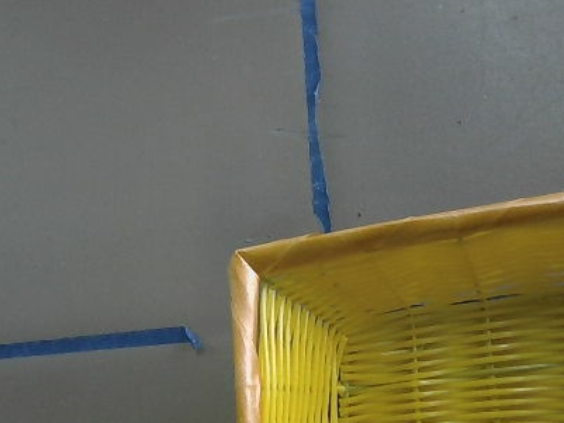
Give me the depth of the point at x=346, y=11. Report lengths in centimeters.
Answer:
40.4 cm.
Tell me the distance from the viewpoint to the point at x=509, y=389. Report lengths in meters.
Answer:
0.309 m.
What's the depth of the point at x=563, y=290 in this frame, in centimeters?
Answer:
31.2 cm.
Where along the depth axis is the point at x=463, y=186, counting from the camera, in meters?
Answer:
0.354 m.
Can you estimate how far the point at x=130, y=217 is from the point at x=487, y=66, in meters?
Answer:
0.233 m.
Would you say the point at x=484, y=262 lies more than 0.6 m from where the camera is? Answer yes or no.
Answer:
No.
